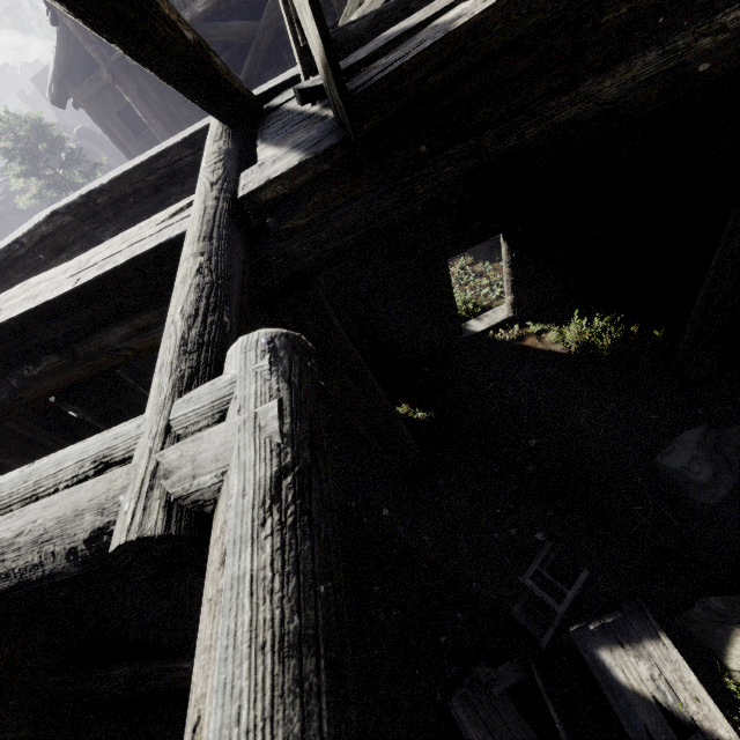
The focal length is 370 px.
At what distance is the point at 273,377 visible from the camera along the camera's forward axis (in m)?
1.36

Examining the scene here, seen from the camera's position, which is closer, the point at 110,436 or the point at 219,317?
the point at 110,436

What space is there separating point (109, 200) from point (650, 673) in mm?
8424

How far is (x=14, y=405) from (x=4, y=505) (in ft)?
8.67

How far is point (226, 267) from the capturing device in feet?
7.27

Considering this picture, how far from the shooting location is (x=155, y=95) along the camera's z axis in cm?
1356

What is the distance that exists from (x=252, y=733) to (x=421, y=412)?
7.02m

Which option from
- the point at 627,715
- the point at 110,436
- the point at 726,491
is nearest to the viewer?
the point at 110,436

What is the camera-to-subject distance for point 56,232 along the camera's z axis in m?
4.76

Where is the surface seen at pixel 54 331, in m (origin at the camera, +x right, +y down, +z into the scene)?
(-2.59, -0.32, 3.05)

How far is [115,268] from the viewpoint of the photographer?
274 centimetres

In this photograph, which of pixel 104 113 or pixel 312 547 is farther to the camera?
pixel 104 113

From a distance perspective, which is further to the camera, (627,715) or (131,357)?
(627,715)

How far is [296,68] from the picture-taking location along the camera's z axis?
4.20 m

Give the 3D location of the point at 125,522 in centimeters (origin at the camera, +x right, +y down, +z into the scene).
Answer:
(-78, 49, 118)

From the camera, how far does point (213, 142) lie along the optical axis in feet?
11.2

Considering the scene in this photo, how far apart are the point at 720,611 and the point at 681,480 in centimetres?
156

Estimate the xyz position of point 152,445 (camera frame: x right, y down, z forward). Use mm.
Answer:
(-804, 279, 1365)

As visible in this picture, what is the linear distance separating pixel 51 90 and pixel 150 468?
60.8ft

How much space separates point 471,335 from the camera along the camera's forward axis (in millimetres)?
8188

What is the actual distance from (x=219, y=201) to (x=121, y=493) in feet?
7.19

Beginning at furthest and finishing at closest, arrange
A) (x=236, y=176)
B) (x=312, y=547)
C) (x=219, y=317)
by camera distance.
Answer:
(x=236, y=176)
(x=219, y=317)
(x=312, y=547)

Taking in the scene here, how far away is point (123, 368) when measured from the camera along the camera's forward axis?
6902 millimetres
